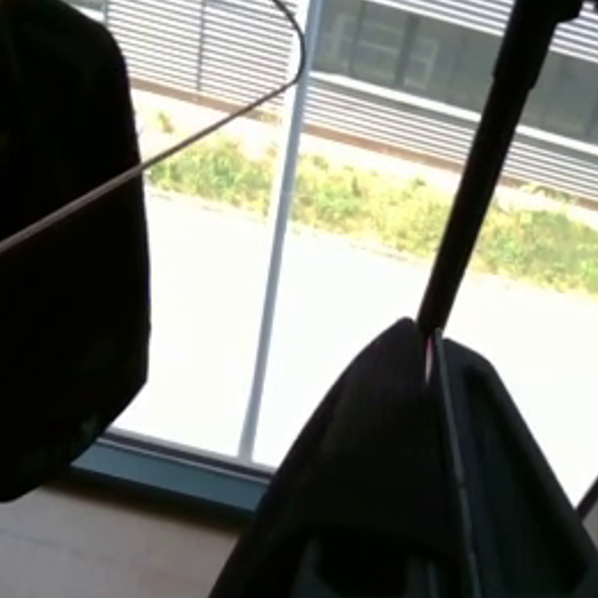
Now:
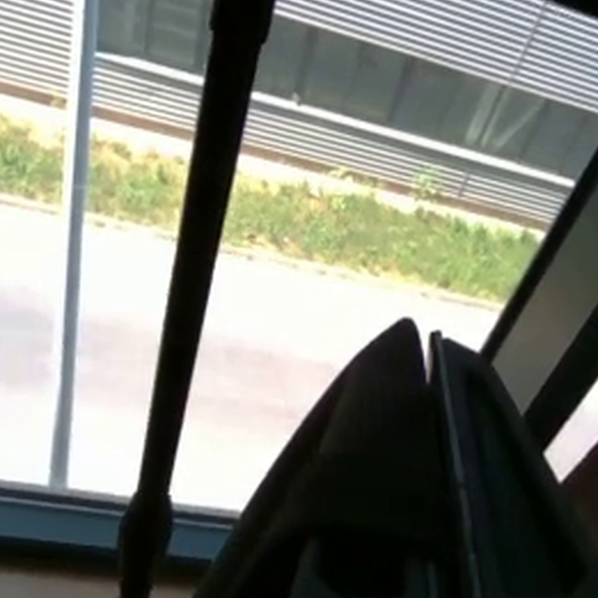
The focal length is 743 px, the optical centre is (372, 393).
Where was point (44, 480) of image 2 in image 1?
[235, 452]
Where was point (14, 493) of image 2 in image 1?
[217, 468]
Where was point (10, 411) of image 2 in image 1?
[218, 395]
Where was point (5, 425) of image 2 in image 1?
[213, 407]
